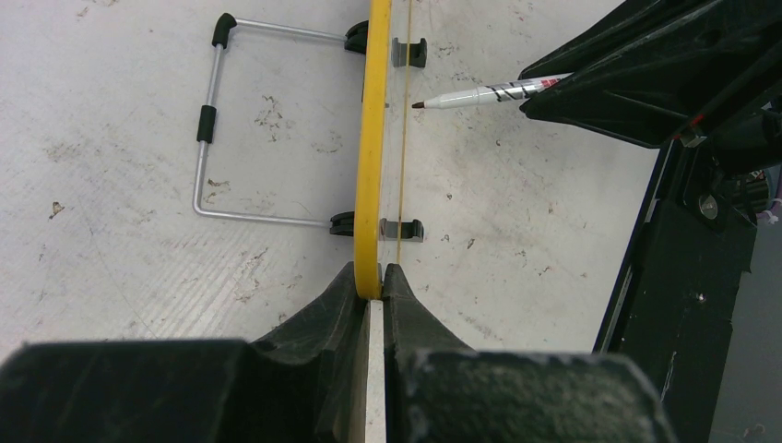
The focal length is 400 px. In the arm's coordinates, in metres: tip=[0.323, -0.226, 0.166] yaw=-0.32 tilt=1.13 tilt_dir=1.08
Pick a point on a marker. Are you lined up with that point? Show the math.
Marker: pixel (519, 89)
Where the gripper would land if it went straight down: (312, 292)
Gap right in the picture ≈ 0.083 m
Gap up in the picture ≈ 0.101 m
Picture right, in the arm's axes = (cos(yaw), sin(yaw)) = (cos(-0.32), sin(-0.32)) = (0.949, -0.315)
Picture up, in the arm's axes = (-sin(yaw), cos(yaw)) = (0.315, 0.949)
Move = gap right · picture right + gap up · picture up = 0.083 · (0.949, -0.315) + 0.101 · (0.315, 0.949) = (0.111, 0.070) m
Target = tip + move = (0.323, -0.226) + (0.111, 0.070) = (0.434, -0.156) m
Distance to move = √(0.111² + 0.070²) = 0.131 m
Lined up (within 0.02 m)? 0.131 ≥ 0.02, so no
